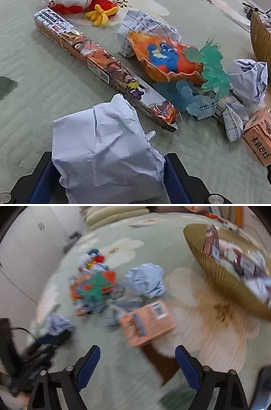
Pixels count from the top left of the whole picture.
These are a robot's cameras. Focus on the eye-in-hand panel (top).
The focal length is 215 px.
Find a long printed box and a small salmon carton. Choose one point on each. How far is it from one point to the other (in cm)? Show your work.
Long printed box: at (101, 61), depth ≈ 16.4 cm
Small salmon carton: at (264, 136), depth ≈ 15.4 cm
Gap across the image ≈ 15.9 cm
Depth gap = 16.4 − 15.4 = 1.0 cm
Total distance = √(gap across the image² + depth gap²) = √(15.9² + 1.0²) = 15.9 cm
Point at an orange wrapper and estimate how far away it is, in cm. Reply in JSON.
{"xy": [167, 59], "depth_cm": 15.6}
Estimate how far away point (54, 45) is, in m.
0.188
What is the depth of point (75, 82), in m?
0.164
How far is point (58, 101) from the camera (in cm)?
14.8
